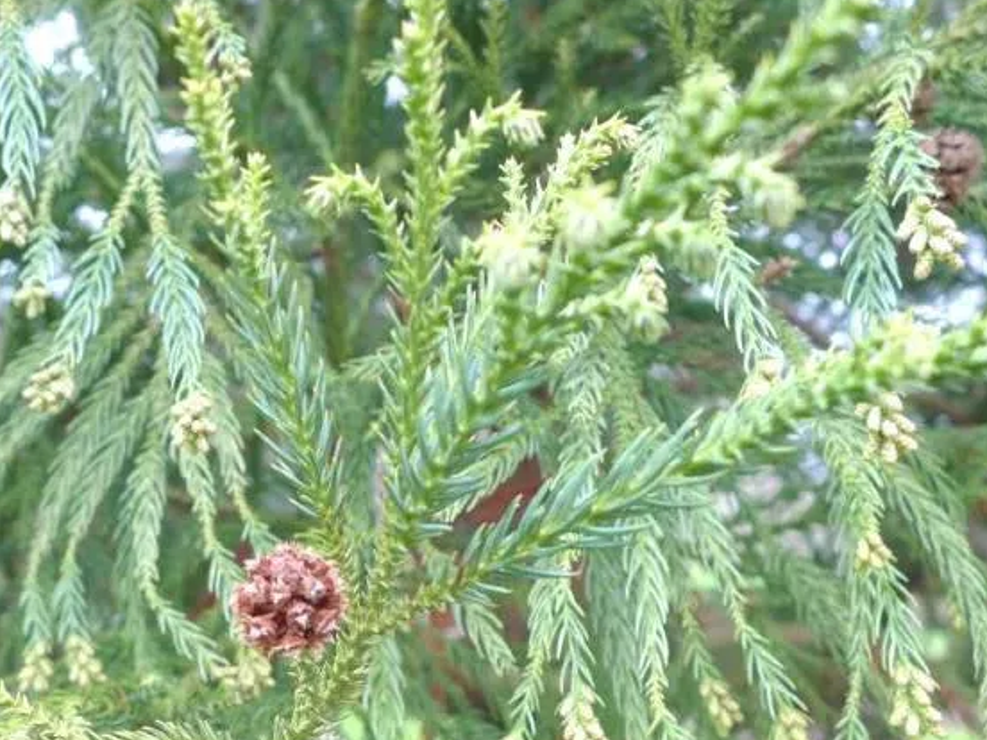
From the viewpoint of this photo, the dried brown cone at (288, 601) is 26.0 centimetres away.
